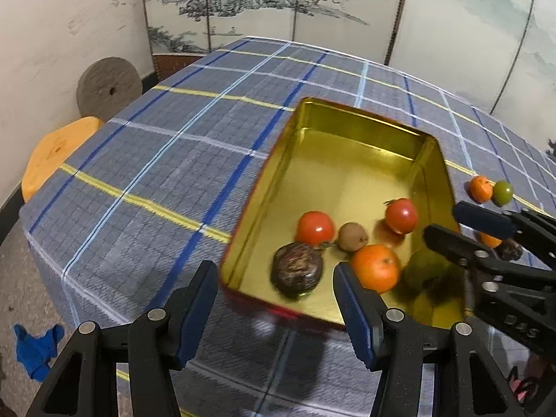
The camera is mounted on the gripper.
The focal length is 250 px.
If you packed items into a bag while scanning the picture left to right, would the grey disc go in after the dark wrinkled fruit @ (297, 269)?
no

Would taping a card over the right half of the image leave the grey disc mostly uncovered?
yes

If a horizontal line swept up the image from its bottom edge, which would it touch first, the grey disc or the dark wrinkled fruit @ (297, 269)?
the dark wrinkled fruit

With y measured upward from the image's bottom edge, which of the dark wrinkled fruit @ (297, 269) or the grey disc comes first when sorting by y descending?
the grey disc

